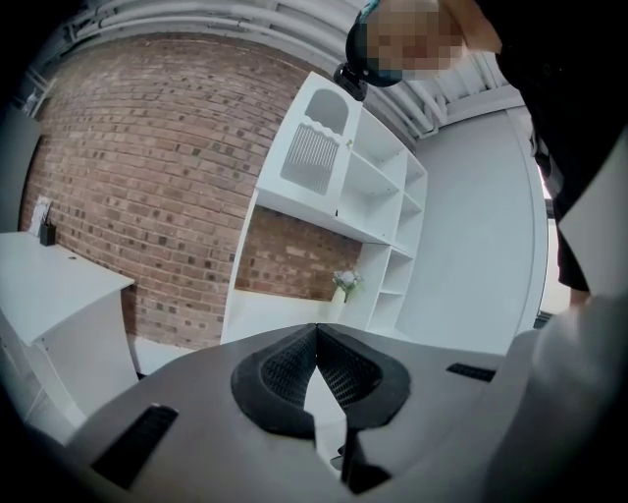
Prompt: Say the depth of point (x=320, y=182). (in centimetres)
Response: The depth is 51.0 centimeters.

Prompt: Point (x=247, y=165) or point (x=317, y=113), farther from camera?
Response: Point (x=247, y=165) lies farther out.

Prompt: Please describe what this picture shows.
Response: The picture is a wide-angle view past a gripper with black, textured pads towards a room containing a brick wall, a white cabinet with shelves, a white desk, a vase of flowers and a person whose face is blurred out.

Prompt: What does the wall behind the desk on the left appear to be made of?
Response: The wall appears to be made of reddish-brown brick.

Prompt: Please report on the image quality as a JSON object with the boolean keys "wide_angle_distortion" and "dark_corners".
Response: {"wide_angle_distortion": true, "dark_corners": true}

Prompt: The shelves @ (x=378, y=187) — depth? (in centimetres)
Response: 79.0 centimeters, roughly.

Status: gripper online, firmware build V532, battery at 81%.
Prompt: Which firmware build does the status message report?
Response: The status message reports firmware build V532.

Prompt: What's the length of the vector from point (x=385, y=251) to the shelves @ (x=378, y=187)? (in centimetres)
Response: Roughly 38.0 centimeters in a straight line.

